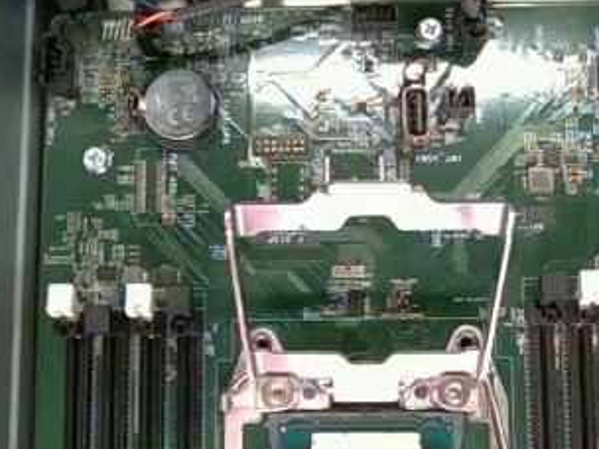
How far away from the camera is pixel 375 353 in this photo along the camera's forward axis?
211 mm

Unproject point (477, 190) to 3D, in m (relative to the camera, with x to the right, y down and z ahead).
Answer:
(0.049, -0.010, 0.215)

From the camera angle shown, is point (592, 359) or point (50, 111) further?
point (50, 111)

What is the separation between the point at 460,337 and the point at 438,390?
16mm

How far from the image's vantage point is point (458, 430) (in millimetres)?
203

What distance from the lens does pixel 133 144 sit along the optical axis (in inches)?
8.73

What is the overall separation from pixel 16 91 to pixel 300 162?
0.080 metres

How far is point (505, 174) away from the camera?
8.47 inches

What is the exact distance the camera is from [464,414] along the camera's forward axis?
0.205m

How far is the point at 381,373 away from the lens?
203mm

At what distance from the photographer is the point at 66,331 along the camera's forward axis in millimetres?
205

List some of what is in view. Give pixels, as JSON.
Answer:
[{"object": "cpu cover", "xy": [369, 199]}]

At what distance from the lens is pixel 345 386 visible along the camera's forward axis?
204 millimetres

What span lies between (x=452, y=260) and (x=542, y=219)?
2.7cm

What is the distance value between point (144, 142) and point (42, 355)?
65 mm

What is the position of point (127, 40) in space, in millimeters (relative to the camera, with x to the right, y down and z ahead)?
(-49, -53, 225)
